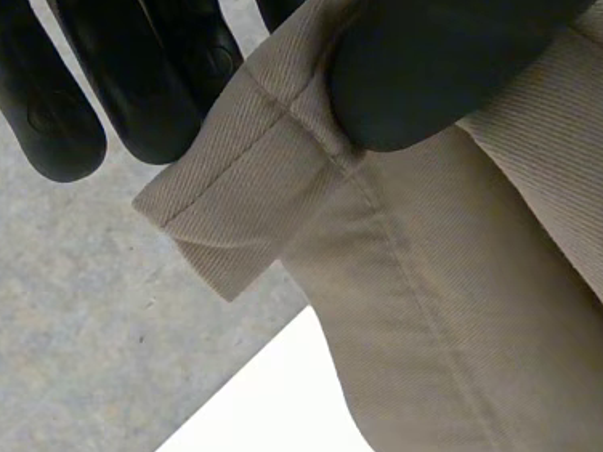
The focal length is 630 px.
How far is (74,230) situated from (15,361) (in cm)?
14.5

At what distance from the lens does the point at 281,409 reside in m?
0.570

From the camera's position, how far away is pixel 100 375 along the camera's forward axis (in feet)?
2.161

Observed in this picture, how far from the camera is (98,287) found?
2.142 ft

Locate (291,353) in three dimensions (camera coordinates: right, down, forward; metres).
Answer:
(-0.012, 0.129, 0.656)

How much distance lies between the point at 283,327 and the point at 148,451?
195mm

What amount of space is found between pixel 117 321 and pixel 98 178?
0.153 m

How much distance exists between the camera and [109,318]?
659 mm

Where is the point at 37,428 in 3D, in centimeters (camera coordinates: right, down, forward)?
(-27.1, 20.9, 63.9)

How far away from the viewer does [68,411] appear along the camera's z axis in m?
0.649

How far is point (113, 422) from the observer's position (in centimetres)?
66.6

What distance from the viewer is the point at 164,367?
682 millimetres

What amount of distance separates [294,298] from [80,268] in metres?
0.240

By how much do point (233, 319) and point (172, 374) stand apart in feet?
0.288

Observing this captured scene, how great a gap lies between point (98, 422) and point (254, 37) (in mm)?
452

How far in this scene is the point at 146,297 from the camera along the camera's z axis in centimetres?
67.1

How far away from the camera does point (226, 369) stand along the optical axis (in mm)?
707

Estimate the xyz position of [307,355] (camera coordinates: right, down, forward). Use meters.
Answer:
(0.004, 0.124, 0.627)
